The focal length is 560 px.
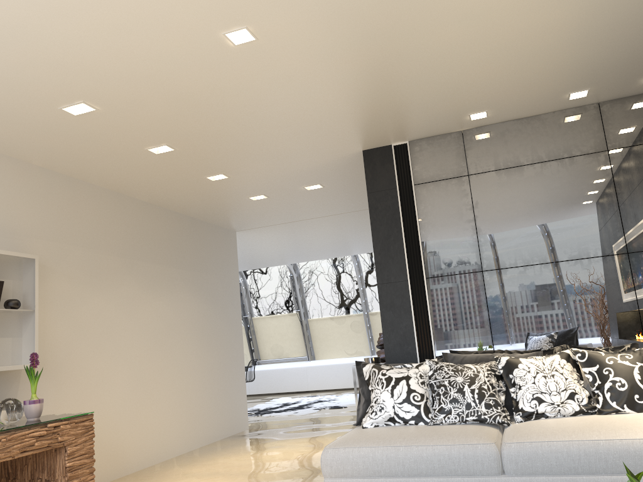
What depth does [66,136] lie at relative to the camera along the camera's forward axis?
4.44 m

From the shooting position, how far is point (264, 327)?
551 inches

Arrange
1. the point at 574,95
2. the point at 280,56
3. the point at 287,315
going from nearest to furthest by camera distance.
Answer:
the point at 280,56 < the point at 574,95 < the point at 287,315

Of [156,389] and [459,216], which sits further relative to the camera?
[156,389]

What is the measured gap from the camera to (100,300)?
5512mm

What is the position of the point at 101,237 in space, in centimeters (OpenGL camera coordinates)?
(-224, 4, -566)

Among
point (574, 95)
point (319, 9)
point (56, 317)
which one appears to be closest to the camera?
point (319, 9)

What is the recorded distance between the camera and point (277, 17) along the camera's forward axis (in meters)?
3.10

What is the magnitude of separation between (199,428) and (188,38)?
504 centimetres

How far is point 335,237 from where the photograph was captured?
31.9 ft

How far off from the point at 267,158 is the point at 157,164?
1035 mm

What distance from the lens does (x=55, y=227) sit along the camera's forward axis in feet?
16.7

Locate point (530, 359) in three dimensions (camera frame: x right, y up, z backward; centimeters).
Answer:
(153, -86, -406)

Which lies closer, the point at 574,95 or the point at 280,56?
the point at 280,56

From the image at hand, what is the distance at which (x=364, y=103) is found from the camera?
4.35 meters

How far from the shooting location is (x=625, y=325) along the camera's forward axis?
444 centimetres

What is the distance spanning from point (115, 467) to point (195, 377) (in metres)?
1.65

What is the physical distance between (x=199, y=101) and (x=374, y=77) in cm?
128

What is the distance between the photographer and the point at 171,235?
269 inches

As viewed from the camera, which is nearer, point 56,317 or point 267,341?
point 56,317

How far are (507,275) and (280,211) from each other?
3.52 meters

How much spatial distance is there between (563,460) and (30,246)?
4389mm

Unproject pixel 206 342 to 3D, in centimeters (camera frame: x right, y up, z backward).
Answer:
(-150, -132, -727)
